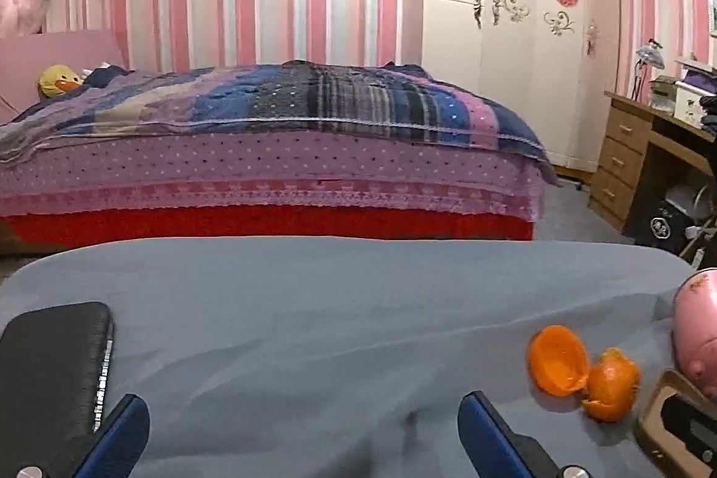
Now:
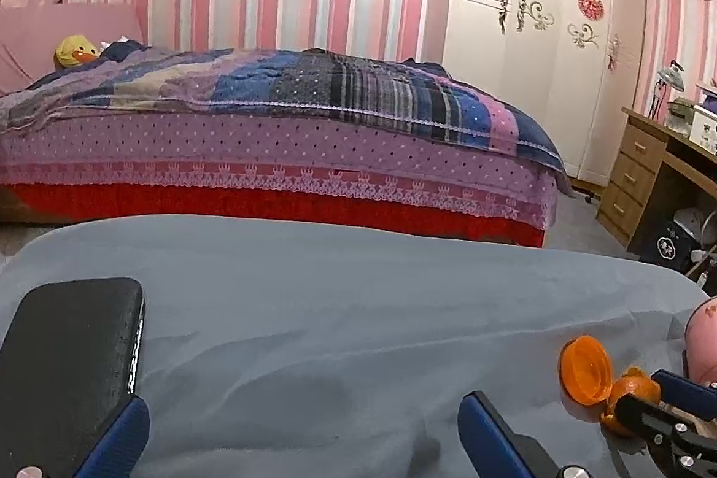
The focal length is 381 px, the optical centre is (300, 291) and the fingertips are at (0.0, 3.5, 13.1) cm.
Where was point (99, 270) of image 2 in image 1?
[82, 295]
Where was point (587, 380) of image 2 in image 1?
[560, 370]
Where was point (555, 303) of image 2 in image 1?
[524, 295]
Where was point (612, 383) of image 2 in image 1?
[588, 371]
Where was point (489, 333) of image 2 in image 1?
[453, 330]
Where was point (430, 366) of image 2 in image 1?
[388, 366]
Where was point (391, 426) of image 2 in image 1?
[349, 426]
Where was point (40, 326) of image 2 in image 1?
[25, 349]
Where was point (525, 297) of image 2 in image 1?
[495, 291]
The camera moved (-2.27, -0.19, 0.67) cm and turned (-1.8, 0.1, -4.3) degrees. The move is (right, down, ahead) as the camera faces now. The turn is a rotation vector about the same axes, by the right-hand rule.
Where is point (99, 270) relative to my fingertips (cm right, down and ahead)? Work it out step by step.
Match in image 1: (82, 295)
Lens distortion: too large to triangulate
Depth by eye ≈ 21.7 cm
Right of the camera ≈ -12.8 cm
Down from the camera ≈ -1.3 cm
From the fingertips = (right, down, depth) - fingertips = (-12.8, -1.3, 21.7) - (0.0, 3.5, 13.1) = (-12.8, -4.8, 8.6) cm
Is that point where the fingertips would close? no
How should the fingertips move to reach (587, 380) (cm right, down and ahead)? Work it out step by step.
Match in image 1: (560, 370)
Lens distortion: too large to triangulate
Depth by eye ≈ 16.4 cm
Right of the camera ≈ 16.1 cm
Down from the camera ≈ 5.0 cm
From the fingertips = (right, down, depth) - fingertips = (16.1, 5.0, 16.4) - (0.0, 3.5, 13.1) = (16.1, 1.5, 3.3) cm
Is that point where the fingertips would close? no
